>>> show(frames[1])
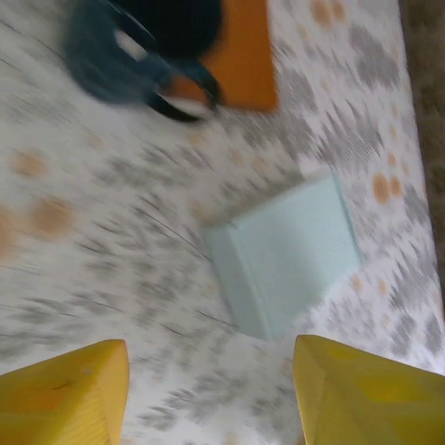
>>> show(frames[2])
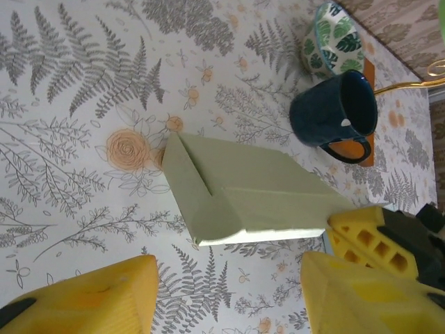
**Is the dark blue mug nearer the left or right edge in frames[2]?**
Right

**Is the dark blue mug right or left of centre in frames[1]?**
Left

